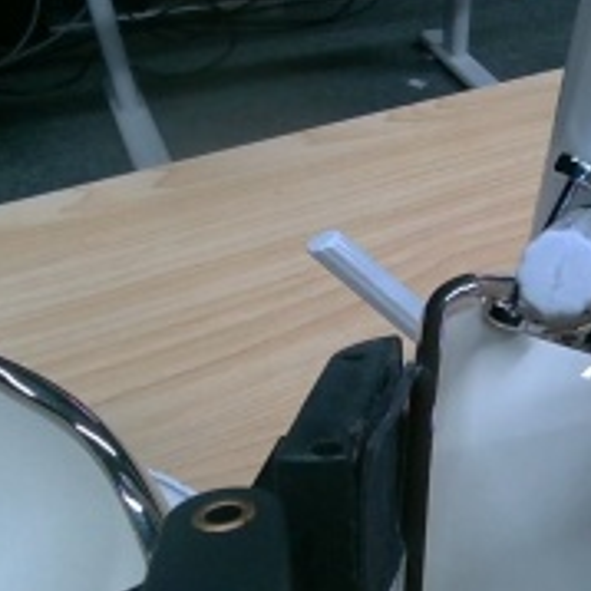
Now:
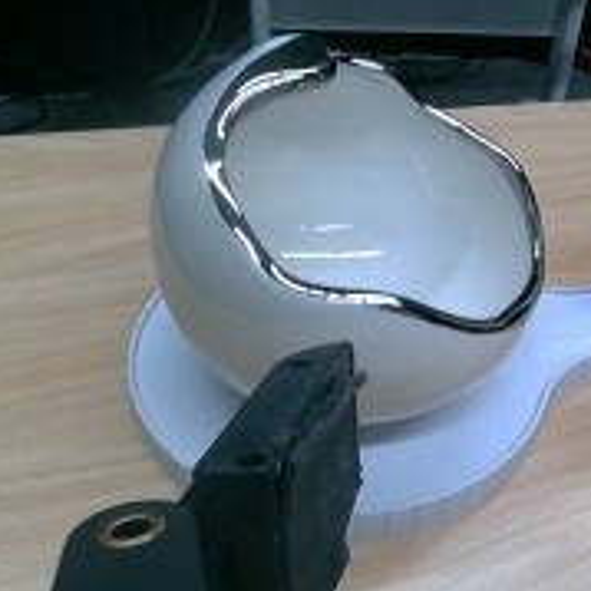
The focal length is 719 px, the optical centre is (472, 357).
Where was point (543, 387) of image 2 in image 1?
out of view
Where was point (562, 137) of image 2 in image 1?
[384, 174]
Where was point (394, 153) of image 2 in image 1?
out of view
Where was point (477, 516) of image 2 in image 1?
out of view
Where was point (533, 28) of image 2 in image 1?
out of view
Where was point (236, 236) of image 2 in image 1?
out of view
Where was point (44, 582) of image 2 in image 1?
out of view
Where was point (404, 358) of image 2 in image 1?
out of view
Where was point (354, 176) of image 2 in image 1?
out of view
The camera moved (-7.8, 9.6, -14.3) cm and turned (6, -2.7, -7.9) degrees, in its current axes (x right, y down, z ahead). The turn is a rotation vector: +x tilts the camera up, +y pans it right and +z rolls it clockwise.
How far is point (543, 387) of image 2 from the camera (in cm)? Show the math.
Same point in image 1: out of view, so can't triangulate
Depth ≈ 29.5 cm
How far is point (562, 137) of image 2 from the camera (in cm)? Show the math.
Same point in image 1: (384, 174)
Lens distortion: small
Without the rotation = (384, 174) rotated by (-6, 2.7, 7.9) degrees = (440, 245)
Parallax in x = 440 - 562 = -122 px
Pixels from centre = 440 - 472 = -32 px
Depth = (focal length · move right - pixels from centre · move ahead) / parallax = (719 · (-7.8) - (-32) · (-14.3)) / (-122) = (-5608.2 - 457.6) / (-122) = -6065.8 / (-122) = 49.7 cm
